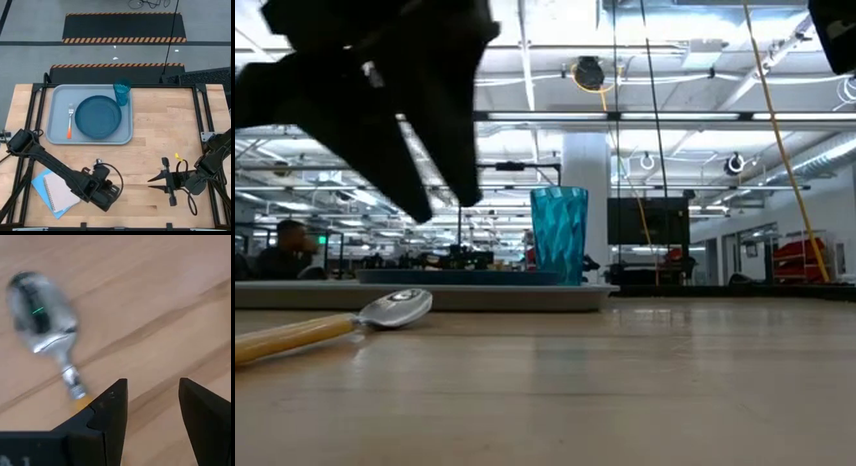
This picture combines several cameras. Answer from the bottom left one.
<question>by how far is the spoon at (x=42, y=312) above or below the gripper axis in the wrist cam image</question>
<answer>Nudge it 3 centimeters up.</answer>
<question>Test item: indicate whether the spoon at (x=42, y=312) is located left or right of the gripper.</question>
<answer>Left, I think.</answer>
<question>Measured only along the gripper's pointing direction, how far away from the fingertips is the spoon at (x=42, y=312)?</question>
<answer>6 centimeters along the approach axis.</answer>
